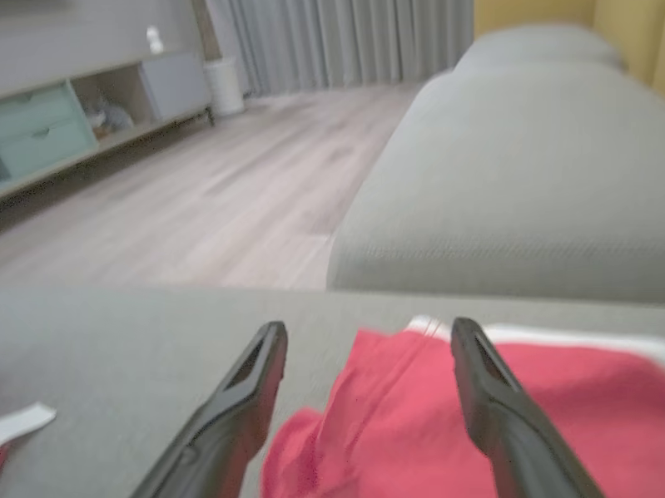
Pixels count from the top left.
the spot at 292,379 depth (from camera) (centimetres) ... 25.1
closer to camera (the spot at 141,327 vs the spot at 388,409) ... spot at 388,409
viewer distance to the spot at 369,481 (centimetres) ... 13.1
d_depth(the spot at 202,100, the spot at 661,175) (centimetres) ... 237.8
